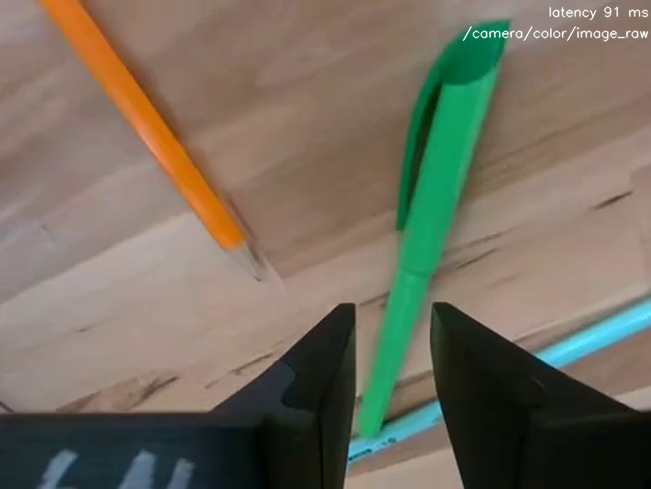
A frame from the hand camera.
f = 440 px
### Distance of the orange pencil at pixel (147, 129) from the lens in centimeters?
11.1 cm

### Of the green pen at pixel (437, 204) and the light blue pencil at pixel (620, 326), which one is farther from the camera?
the light blue pencil

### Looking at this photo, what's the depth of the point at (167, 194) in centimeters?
12.7 cm

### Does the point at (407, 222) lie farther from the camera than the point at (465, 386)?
yes

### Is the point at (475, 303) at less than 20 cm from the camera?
yes

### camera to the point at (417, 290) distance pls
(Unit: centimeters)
12.8 cm

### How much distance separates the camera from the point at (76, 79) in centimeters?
11.2 cm

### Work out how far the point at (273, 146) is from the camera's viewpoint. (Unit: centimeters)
11.7 cm

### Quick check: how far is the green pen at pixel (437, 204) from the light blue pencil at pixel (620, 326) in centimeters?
8.0 cm

